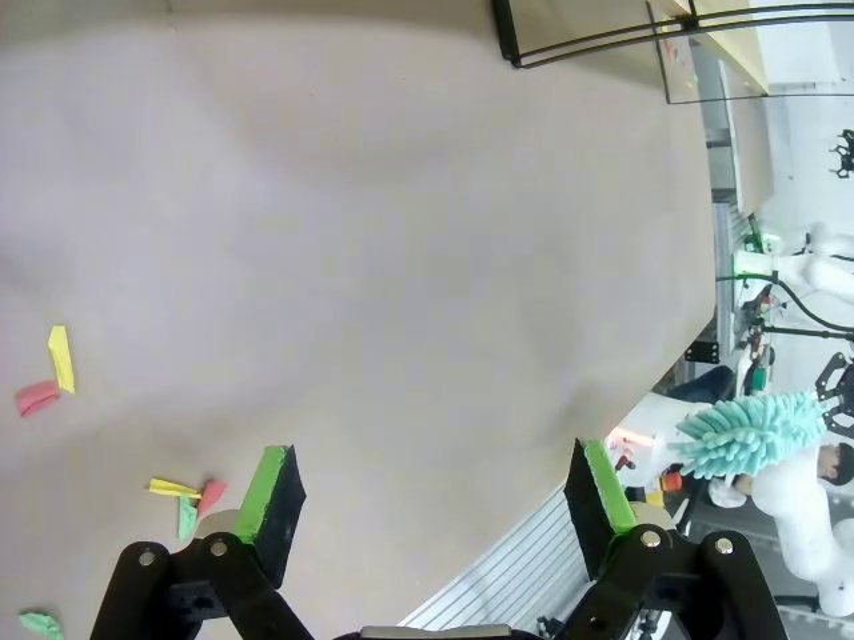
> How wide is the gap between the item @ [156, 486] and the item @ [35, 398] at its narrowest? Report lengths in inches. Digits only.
2.5
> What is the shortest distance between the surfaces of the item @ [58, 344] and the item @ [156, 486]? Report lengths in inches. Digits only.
2.3
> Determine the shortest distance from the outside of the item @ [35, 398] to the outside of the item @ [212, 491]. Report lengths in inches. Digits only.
3.5
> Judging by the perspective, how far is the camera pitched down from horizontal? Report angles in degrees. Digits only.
47
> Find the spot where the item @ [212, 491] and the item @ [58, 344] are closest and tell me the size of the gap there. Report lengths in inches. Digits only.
3.3
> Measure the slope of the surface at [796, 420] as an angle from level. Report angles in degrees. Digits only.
33
